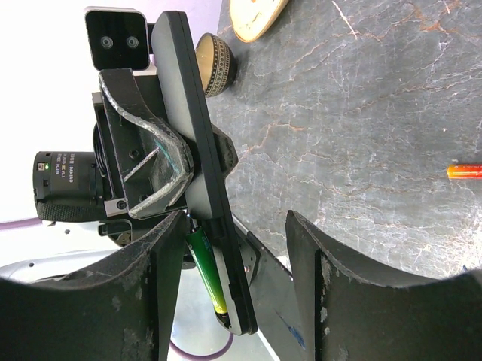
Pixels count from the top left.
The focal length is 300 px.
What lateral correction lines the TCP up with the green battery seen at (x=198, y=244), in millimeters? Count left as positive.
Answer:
+18
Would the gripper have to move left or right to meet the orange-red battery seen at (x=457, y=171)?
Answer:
right
